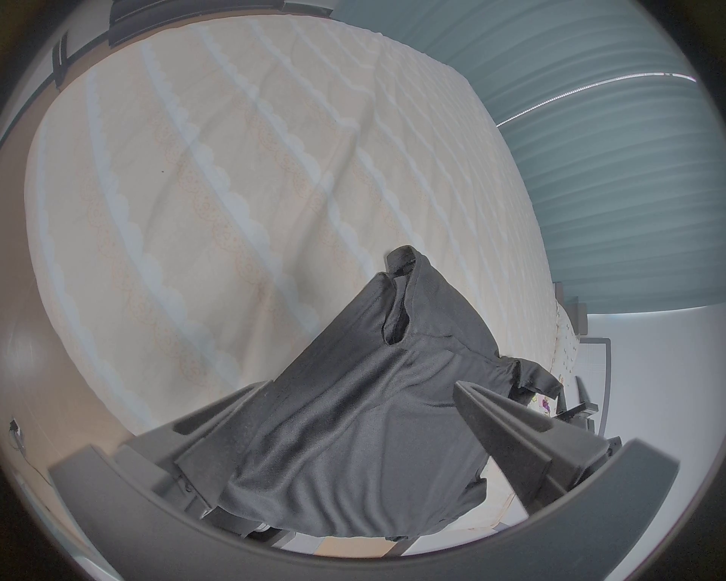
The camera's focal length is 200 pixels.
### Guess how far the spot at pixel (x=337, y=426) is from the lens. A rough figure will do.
about 146 mm

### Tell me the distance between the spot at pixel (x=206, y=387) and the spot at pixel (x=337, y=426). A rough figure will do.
about 107 mm

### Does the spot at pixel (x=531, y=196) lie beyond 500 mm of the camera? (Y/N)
Y

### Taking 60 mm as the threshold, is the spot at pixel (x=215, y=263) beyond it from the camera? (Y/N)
Y

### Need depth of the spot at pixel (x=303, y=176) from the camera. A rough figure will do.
about 154 mm

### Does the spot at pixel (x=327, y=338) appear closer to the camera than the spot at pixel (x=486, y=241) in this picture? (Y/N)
Y

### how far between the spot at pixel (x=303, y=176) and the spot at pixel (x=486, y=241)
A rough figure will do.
about 351 mm

